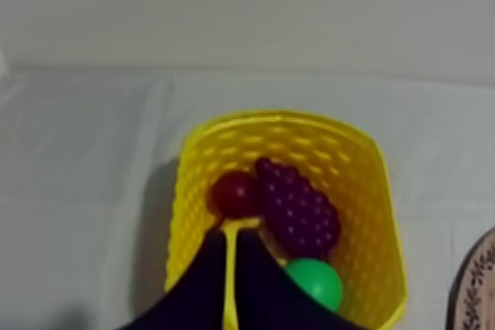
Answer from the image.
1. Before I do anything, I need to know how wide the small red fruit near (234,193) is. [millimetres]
Best guess: 52 mm.
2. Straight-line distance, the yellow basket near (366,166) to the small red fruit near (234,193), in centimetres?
14.2 cm or so.
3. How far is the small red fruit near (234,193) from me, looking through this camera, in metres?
Maybe 0.460 m.
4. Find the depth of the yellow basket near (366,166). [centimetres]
About 41.0 cm.
